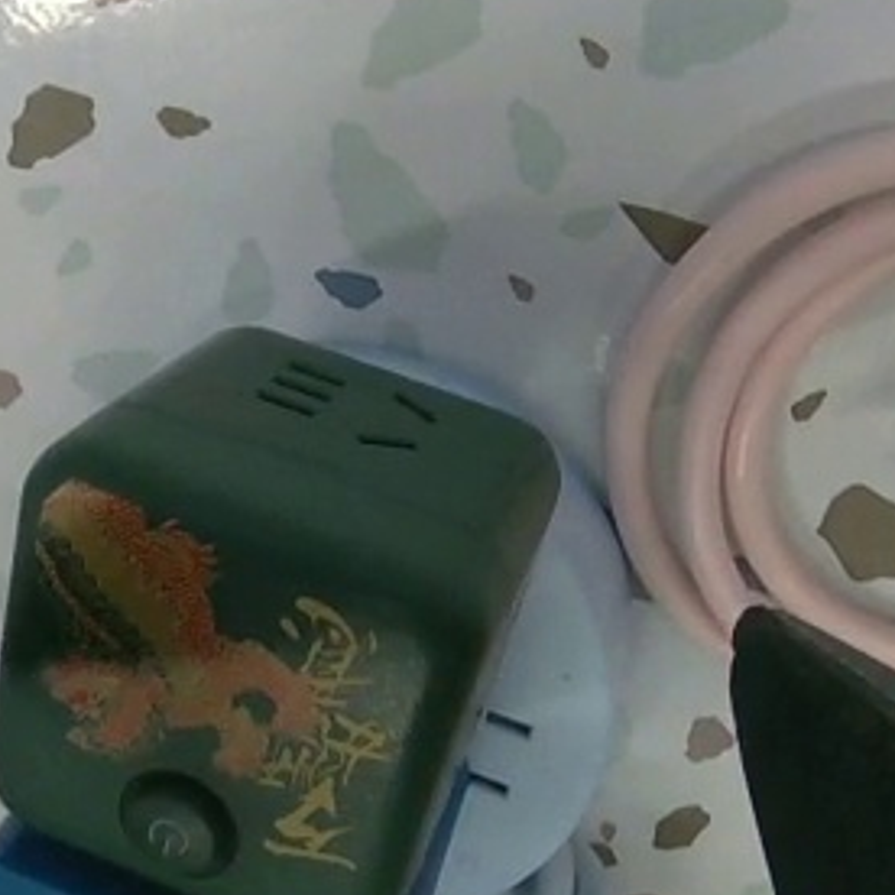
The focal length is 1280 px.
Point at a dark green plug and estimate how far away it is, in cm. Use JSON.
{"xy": [277, 549], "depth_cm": 13.7}
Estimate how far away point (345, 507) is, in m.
0.141
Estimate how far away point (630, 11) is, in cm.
18.3
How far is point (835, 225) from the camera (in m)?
0.182
